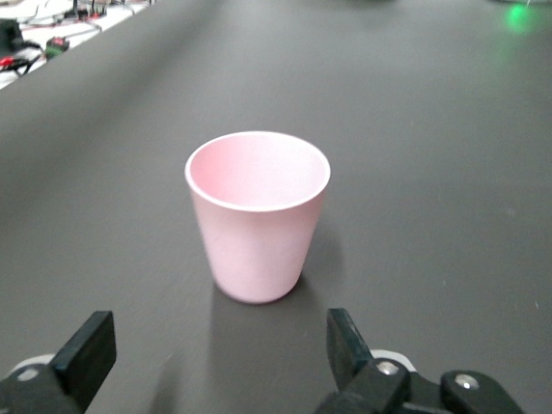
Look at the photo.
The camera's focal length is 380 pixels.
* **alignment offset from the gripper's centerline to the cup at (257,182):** right 0.017 m, up 0.063 m
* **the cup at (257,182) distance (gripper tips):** 0.103 m
